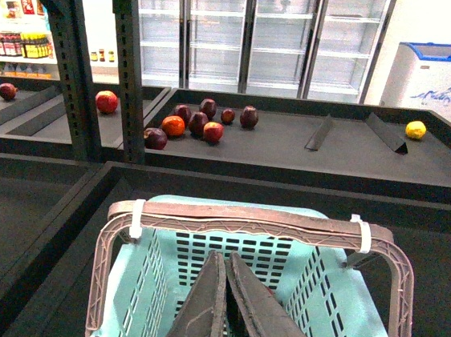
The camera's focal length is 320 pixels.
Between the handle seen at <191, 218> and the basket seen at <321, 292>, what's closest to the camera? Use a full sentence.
Of the handle seen at <191, 218> and the basket seen at <321, 292>, the lower depth value goes to the handle.
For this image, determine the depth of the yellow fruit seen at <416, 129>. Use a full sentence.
The range from the camera to the yellow fruit seen at <416, 129> is 130.8cm.
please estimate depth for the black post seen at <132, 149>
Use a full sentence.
The black post seen at <132, 149> has a depth from the camera of 88.3cm.
